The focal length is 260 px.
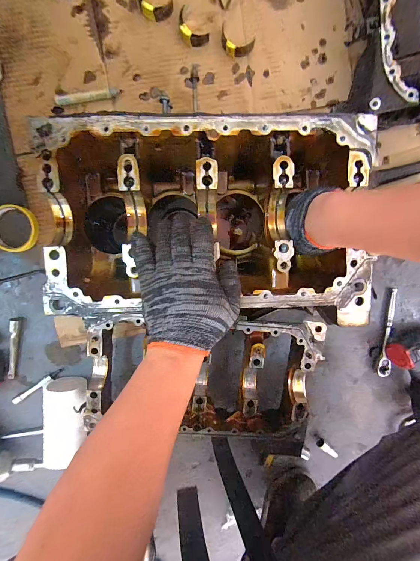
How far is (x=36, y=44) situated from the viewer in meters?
0.490

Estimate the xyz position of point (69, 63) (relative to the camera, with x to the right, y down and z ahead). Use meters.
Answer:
(-0.264, -0.408, 0.497)

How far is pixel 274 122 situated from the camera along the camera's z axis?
31.2 cm

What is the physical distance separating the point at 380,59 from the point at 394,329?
520mm

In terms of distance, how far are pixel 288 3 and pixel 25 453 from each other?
3.348 ft

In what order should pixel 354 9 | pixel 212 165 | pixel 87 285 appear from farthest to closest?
1. pixel 354 9
2. pixel 87 285
3. pixel 212 165

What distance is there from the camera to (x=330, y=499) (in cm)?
42.3

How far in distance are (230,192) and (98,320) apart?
297 mm

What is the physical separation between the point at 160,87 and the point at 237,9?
0.666ft

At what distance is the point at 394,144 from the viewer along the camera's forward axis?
0.555 m

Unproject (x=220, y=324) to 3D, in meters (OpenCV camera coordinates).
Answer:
(0.012, 0.049, 0.299)

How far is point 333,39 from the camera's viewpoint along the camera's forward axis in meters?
0.497

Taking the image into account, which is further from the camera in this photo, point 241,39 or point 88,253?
point 241,39

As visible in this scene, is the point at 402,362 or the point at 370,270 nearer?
the point at 370,270

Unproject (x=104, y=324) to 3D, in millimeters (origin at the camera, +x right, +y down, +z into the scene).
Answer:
(-175, 74, 439)

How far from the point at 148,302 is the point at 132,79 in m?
0.463

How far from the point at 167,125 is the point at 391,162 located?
49.2 cm

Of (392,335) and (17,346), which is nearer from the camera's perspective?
(17,346)

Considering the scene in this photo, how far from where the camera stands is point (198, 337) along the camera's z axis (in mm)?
293

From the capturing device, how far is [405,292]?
596 millimetres

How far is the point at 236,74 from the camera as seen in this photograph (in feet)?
1.673

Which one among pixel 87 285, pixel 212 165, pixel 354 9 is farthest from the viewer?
pixel 354 9

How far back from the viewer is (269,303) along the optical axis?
335mm
